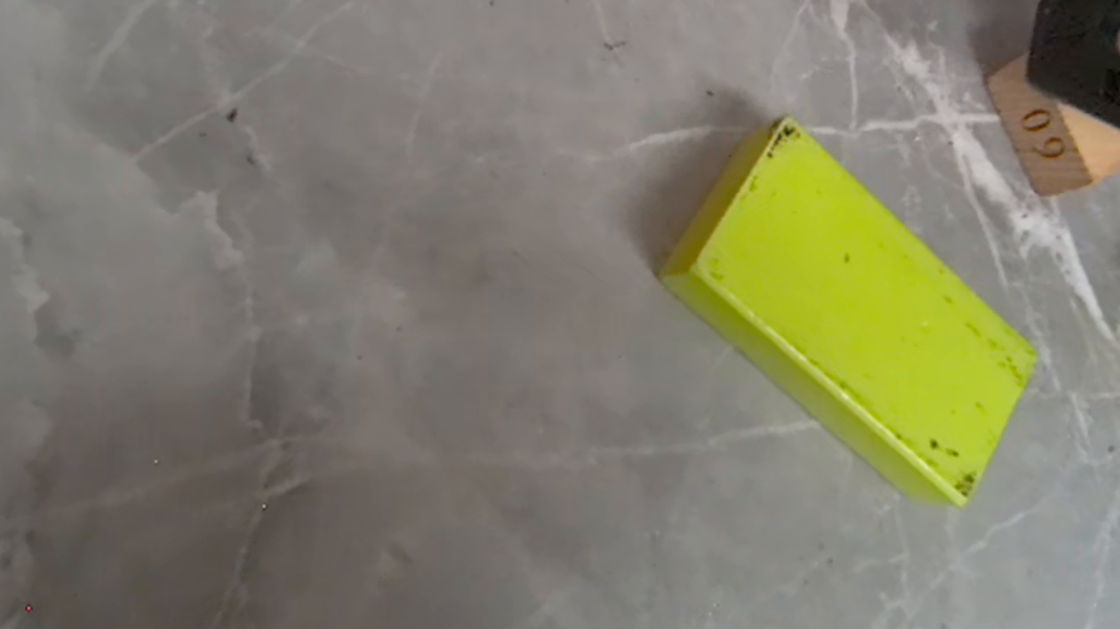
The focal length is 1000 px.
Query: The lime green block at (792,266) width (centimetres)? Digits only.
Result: 3.2
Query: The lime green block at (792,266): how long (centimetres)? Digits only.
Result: 6.2
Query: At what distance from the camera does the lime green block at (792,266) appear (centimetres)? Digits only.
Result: 15.7
